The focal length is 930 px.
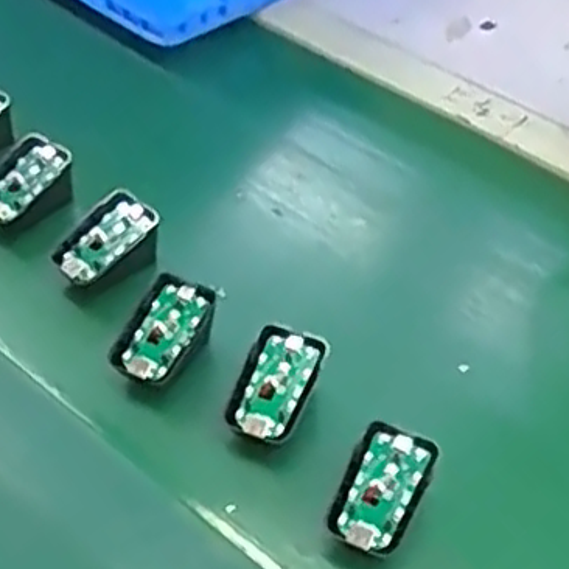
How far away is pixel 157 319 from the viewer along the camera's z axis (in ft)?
1.850

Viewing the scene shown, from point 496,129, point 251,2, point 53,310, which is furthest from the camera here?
point 251,2

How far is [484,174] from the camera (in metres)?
0.792

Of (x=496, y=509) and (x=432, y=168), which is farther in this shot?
(x=432, y=168)

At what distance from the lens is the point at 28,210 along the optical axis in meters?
0.654

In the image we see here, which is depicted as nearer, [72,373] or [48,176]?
[72,373]

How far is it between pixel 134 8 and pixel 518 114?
1.122 feet

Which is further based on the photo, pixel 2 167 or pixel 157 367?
pixel 2 167

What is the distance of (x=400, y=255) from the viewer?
2.204ft

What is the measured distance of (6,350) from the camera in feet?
1.922

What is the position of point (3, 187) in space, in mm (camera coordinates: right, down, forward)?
(-196, -67, 663)

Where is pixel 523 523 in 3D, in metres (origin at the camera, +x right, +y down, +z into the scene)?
(0.187, 0.186, 0.708)

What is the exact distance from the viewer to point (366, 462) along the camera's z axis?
1.612 feet

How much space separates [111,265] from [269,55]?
14.65 inches

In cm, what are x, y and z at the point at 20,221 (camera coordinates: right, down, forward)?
(-18.3, -4.3, 65.5)

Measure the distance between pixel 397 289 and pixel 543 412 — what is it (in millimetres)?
154

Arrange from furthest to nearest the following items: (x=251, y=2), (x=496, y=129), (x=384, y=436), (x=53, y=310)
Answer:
(x=251, y=2), (x=496, y=129), (x=53, y=310), (x=384, y=436)

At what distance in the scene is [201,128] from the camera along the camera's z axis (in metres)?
0.921

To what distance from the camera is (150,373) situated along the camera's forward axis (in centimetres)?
55.0

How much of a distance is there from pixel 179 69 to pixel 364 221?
30.7 centimetres

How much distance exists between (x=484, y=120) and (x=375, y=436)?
0.368 metres

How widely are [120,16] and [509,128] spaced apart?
34.8 centimetres

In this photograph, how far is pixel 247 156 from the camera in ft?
3.040
